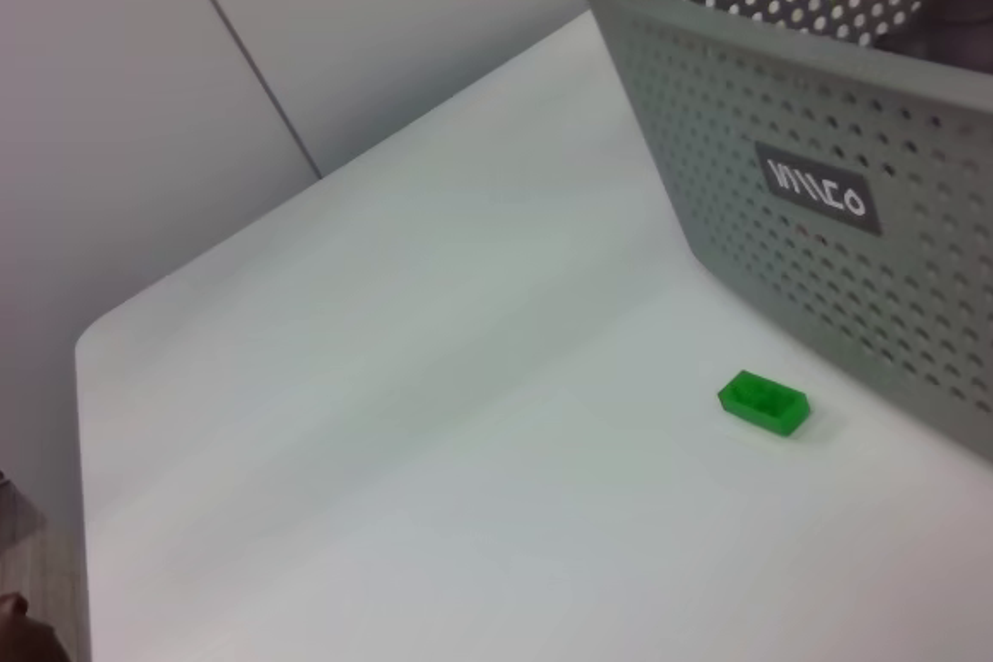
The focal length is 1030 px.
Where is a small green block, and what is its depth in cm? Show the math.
Location: (773, 407)
Edges: (727, 386), (804, 419)
Size in the image = √((804 − 727)² + (419 − 386)²) = 84 px
Physical size ≈ 3.2 cm
Distance = focal length × physical size / size in the image = 1030 × 3.2 / 84 = 39.2 cm
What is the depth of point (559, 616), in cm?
37.3
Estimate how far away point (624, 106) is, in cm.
63.6
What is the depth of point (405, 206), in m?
0.675
